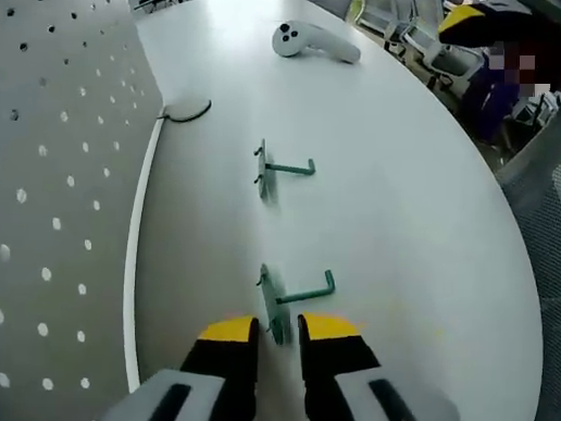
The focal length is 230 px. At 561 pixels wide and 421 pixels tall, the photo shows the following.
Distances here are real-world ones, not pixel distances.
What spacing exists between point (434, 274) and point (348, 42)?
30.5 cm

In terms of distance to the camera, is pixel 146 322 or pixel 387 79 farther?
pixel 387 79

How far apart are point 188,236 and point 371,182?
5.57 inches

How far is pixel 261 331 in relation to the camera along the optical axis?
0.120m

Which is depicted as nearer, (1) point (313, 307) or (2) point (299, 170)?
(1) point (313, 307)

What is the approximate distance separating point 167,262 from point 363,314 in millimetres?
131

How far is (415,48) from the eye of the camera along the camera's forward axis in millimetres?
996

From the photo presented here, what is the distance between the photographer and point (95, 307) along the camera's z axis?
0.088 meters

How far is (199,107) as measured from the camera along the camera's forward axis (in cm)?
22.2

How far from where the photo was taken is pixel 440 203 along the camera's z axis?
15.7 cm

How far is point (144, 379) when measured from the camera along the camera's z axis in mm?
100

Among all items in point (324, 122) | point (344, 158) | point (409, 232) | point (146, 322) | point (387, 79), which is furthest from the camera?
point (387, 79)

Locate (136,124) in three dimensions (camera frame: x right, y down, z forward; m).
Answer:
(-0.125, -0.075, 0.161)

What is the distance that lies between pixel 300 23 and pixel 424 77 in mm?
2002

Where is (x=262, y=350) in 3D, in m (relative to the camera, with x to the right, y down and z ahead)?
(-0.010, 0.080, 0.114)

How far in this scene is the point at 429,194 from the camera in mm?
162

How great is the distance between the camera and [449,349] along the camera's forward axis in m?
0.102

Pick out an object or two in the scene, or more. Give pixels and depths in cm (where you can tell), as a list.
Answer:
- white pegboard (23, 215)
- counter (393, 185): 16.7 cm
- white controller (314, 40): 25.6 cm
